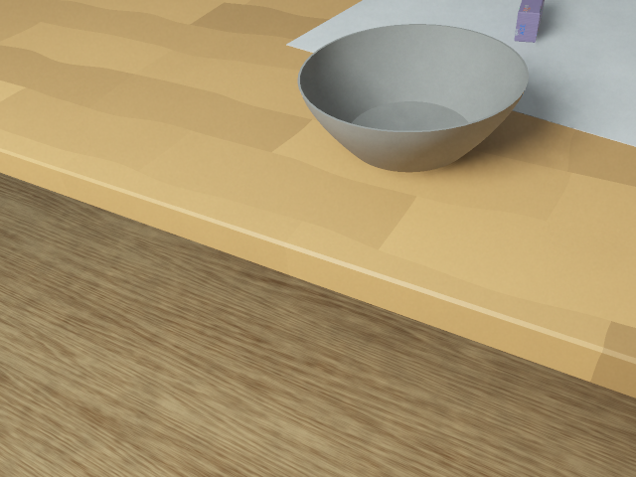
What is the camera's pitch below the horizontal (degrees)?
42 deg
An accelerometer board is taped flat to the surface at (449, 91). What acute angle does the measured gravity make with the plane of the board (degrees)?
38 deg
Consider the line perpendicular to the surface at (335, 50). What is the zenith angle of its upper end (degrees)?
71 deg
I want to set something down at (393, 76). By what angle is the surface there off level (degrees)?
55 deg
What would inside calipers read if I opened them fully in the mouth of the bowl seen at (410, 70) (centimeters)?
15.6 centimeters
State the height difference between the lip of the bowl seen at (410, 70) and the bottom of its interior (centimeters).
5.1 centimeters
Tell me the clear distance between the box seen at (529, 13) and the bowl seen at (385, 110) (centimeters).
11.0 centimeters
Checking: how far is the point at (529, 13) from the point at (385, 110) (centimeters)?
17.7 centimeters
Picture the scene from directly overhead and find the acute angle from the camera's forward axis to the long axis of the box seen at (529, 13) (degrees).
24 deg
